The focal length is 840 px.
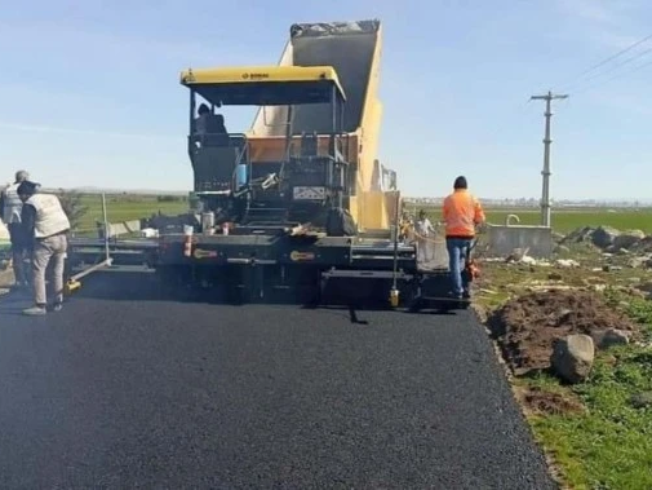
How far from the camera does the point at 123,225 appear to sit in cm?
1104

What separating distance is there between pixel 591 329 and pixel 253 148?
4526 mm

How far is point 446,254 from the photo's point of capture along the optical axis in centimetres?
970

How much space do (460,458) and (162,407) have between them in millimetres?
1852

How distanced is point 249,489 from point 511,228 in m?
18.6

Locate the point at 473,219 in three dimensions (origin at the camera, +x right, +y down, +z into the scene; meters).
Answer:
(1.63, -0.29, 9.42)

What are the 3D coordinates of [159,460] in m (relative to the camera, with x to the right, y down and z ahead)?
(-0.83, 1.08, 4.17)

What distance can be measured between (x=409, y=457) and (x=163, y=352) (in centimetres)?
297

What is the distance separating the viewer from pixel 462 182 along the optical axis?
9.58 meters

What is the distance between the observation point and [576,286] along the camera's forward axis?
14.5 metres

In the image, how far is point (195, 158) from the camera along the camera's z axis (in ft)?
33.6

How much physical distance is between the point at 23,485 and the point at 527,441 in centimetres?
269

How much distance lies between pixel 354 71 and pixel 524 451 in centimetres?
888

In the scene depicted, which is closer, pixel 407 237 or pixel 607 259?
pixel 407 237

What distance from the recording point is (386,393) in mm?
5668

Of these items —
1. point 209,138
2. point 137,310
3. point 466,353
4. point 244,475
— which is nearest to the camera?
point 244,475

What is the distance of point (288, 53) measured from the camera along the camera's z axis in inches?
508

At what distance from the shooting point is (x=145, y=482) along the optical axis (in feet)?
12.7

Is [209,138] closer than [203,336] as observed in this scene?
No

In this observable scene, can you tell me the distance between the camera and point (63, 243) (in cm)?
876

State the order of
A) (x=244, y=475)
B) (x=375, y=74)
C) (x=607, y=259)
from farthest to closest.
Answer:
(x=607, y=259)
(x=375, y=74)
(x=244, y=475)

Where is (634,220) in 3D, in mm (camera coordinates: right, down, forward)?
(22845, -1821, 63505)

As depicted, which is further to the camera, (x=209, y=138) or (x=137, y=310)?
(x=209, y=138)
